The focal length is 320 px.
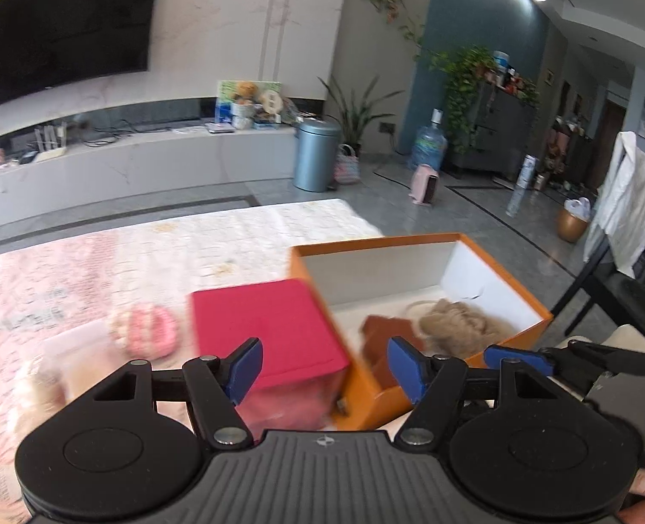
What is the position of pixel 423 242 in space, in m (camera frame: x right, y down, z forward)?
(0.153, -0.029, 0.465)

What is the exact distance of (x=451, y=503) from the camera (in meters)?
0.041

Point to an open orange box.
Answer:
[514, 341]

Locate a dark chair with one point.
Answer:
(613, 290)

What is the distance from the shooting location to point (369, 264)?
0.446 metres

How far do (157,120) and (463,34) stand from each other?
2539 mm

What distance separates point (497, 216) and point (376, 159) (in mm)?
1069

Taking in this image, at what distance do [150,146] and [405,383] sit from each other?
5.802ft

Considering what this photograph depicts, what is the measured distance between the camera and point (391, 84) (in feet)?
7.051

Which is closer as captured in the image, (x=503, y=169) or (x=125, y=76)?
(x=125, y=76)

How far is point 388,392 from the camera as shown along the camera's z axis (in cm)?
23.1

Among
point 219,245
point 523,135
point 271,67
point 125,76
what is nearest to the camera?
point 219,245

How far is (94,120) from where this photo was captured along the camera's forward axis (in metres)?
1.373

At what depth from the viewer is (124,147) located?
136.9cm

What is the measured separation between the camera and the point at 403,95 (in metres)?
2.263

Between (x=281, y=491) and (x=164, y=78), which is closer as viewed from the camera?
(x=281, y=491)

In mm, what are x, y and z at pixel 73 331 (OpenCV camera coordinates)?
(-259, 71, 249)

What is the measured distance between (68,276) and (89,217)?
4.056 feet

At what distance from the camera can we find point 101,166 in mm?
1348

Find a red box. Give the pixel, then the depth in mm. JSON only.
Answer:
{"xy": [268, 324], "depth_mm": 271}

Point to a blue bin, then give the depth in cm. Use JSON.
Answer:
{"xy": [315, 154], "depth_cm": 174.1}
